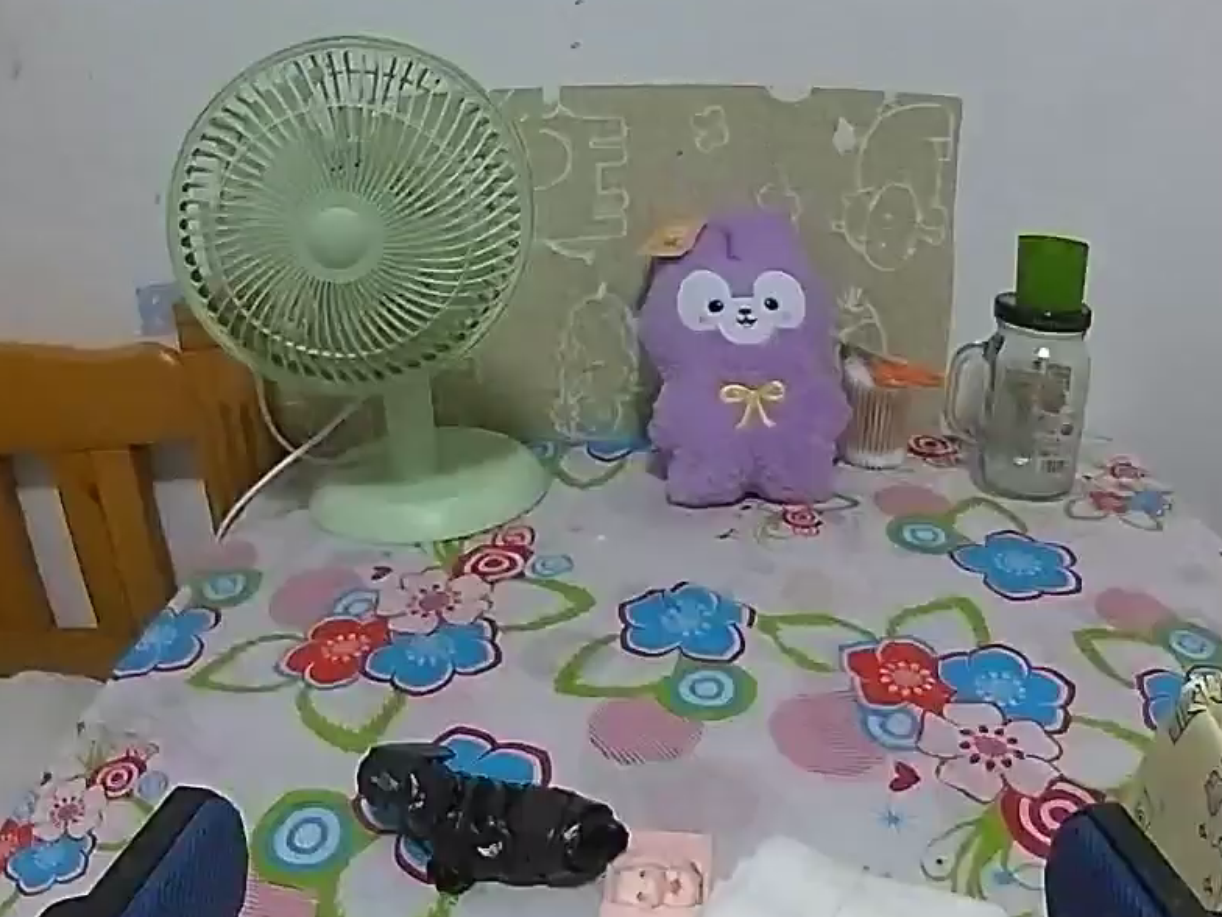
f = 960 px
Between the purple plush toy at [750, 412] and the green desk fan at [351, 180], how far is it, in centimeters? Leave out the unit. -> 30.1
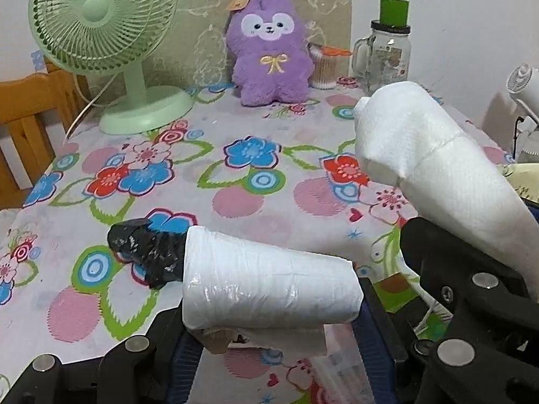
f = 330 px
Between the plastic-wrapped white roll at [244, 285] and the purple plush toy at [265, 38], how far is it, in centimeters? Leave out the unit. -> 50.1
